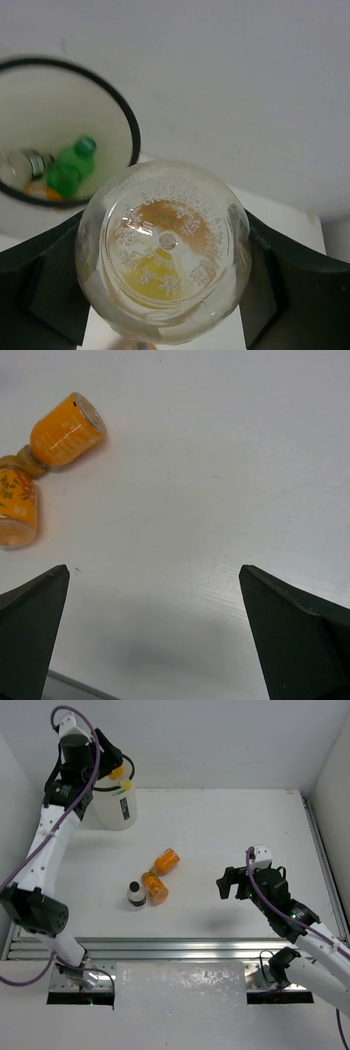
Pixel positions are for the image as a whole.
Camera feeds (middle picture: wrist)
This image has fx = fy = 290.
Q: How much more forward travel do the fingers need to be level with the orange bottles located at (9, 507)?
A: 6.0 in
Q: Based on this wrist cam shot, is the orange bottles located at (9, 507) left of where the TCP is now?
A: yes
